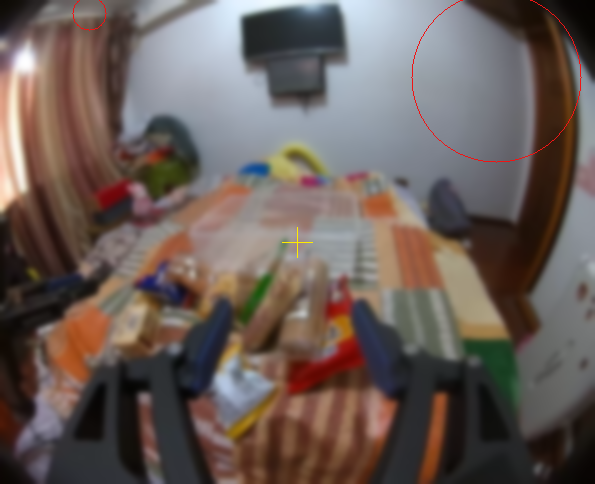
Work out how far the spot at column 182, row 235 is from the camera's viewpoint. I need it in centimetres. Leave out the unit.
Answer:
51.1
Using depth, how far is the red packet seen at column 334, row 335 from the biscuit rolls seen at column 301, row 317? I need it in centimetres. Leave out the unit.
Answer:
3.7
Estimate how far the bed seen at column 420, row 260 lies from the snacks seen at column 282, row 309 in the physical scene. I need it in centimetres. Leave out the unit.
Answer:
24.6
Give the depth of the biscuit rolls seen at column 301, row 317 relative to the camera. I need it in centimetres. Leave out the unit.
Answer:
19.3
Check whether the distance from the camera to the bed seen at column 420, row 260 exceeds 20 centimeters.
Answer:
yes
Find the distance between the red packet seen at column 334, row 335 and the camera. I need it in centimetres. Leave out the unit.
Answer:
19.7
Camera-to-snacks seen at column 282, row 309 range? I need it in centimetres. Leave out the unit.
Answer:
19.9
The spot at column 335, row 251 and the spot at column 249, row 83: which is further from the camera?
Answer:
spot at column 249, row 83
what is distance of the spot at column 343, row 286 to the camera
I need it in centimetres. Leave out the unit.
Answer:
24.2
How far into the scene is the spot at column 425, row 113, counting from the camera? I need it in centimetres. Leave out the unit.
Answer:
124.1
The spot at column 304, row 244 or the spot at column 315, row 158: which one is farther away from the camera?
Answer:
spot at column 315, row 158
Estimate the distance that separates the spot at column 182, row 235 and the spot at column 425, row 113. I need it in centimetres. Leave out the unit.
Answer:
171.6
